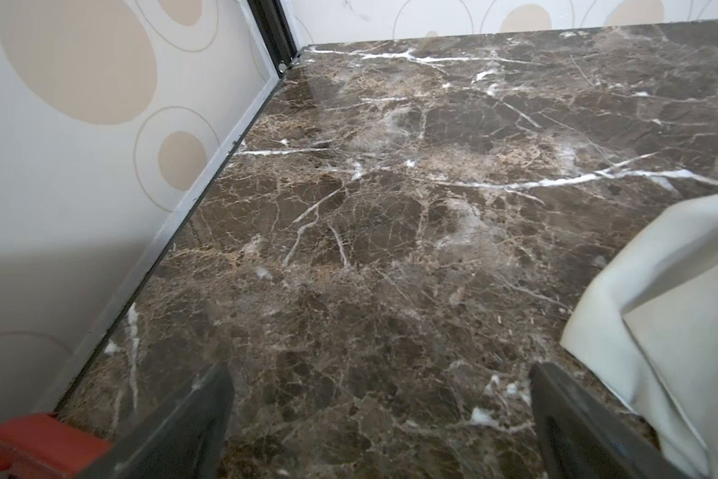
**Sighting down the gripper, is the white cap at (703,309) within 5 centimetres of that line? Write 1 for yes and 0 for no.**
0

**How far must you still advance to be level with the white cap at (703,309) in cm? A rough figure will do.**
3 centimetres

